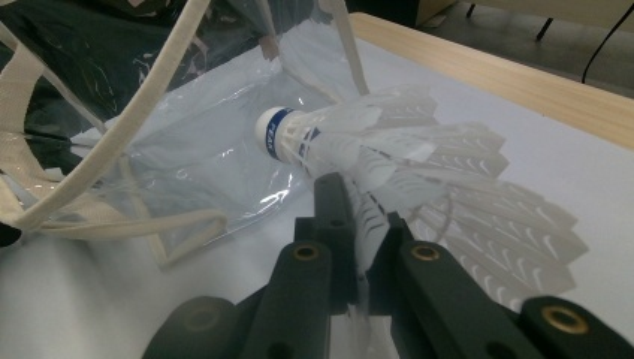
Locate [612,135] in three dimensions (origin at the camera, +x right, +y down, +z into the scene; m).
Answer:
(0.286, -0.042, 0.312)

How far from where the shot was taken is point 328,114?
0.177 m

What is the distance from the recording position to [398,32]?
515 mm

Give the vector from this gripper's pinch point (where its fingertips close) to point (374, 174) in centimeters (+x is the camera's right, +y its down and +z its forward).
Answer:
(1.3, -0.8, 1.2)

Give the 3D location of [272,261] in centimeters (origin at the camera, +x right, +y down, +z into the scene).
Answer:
(-3.5, 6.7, 26.4)

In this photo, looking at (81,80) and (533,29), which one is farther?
(533,29)

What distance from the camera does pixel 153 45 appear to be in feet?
1.108

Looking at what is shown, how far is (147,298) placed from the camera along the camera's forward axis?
26.2 cm

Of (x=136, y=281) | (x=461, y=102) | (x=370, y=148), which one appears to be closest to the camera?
(x=370, y=148)

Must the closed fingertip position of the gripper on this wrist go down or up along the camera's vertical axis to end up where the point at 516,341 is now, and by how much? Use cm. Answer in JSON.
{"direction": "down", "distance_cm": 1.7}

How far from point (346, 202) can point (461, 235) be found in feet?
0.213

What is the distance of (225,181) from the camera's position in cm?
33.1

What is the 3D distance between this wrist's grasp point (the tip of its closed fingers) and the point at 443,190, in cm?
5.0

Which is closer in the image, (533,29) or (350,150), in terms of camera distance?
(350,150)

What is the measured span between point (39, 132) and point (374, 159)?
0.904 feet

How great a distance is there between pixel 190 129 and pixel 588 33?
6.359 feet

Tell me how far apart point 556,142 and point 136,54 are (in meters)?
0.415

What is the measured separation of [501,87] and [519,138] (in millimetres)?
114

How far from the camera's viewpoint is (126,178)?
347 mm

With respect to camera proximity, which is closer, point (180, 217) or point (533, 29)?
point (180, 217)

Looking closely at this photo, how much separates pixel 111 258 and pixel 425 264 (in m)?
0.314

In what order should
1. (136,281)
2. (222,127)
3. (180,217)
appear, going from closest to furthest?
(180,217)
(136,281)
(222,127)

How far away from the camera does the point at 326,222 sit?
0.082m

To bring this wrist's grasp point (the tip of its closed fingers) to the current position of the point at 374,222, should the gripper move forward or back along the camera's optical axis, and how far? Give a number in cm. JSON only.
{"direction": "back", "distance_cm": 2.7}

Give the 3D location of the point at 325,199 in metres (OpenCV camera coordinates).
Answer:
(0.002, 0.006, 0.094)

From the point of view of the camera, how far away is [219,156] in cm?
35.9

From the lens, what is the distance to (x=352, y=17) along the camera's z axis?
580 mm
